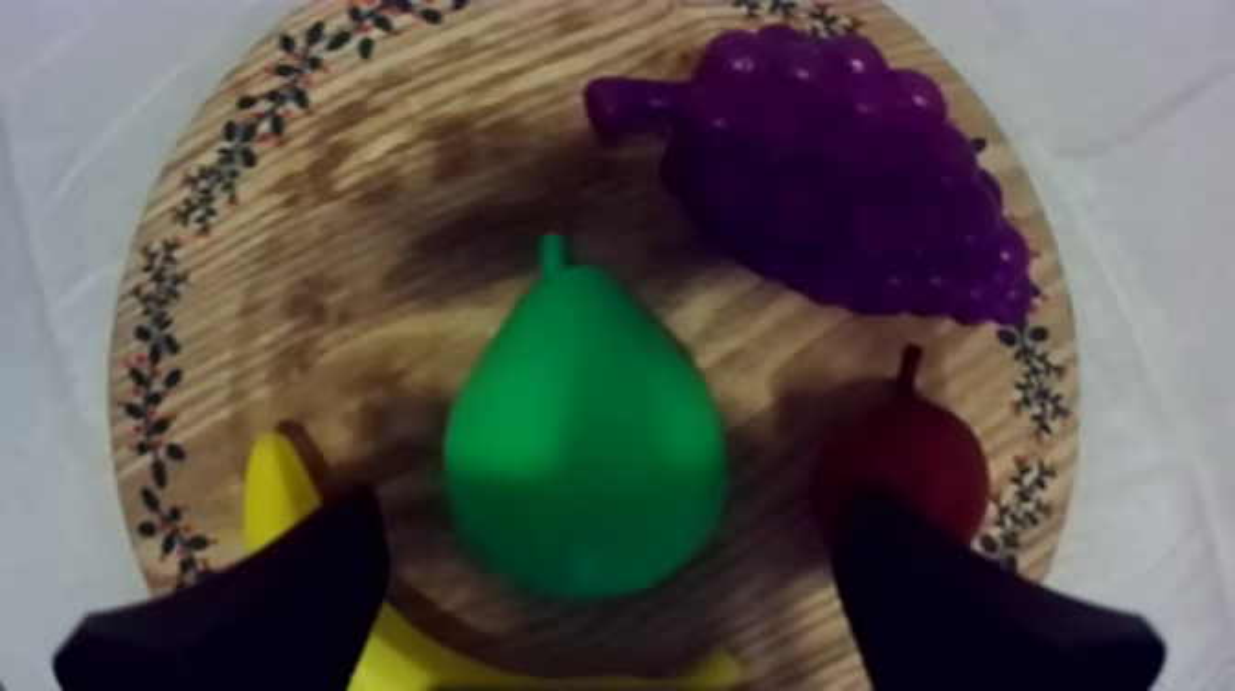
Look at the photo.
Moving the banana over to the small red fruit at pixel (x=908, y=460) requires a horizontal shift in the frame to the right.
To place the small red fruit at pixel (x=908, y=460) at the round wooden board at pixel (x=313, y=239), the robot would have to move it horizontally to the left in the image.
Which way the round wooden board at pixel (x=313, y=239) moves to reach the green pear, left or right in the image: right.
Along the image's vertical axis, the small red fruit at pixel (x=908, y=460) is displaced from the round wooden board at pixel (x=313, y=239) in this direction: down.
the on-screen vertical direction for getting the round wooden board at pixel (x=313, y=239) to the banana is down
Along the image's vertical axis, the green pear is displaced from the round wooden board at pixel (x=313, y=239) in this direction: down.
